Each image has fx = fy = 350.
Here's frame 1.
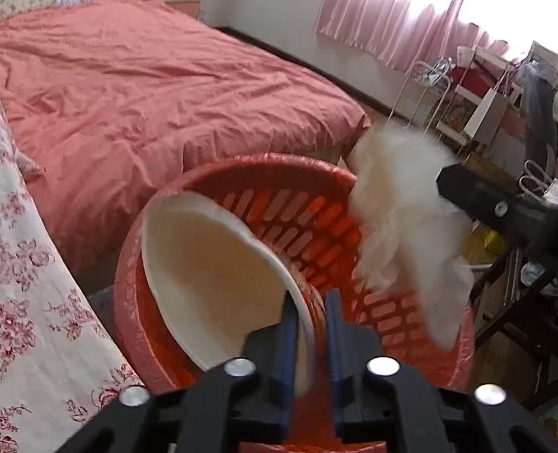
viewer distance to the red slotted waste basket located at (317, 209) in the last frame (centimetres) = 36.3
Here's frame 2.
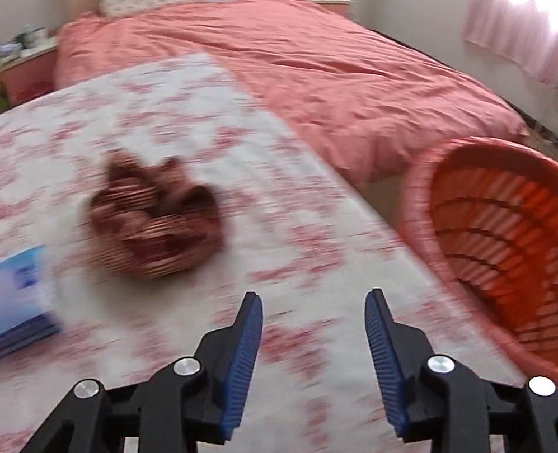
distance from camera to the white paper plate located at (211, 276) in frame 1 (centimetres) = 13.0
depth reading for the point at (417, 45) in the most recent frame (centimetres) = 250.1
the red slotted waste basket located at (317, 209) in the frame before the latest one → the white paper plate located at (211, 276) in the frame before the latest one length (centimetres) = 24.6
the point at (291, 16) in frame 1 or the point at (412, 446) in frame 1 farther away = point at (291, 16) in frame 1
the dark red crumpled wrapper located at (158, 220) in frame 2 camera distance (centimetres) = 17.8
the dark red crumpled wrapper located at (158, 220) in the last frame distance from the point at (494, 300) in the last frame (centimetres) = 45.6
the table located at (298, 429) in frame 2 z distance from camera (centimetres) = 13.3
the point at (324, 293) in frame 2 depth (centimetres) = 18.2
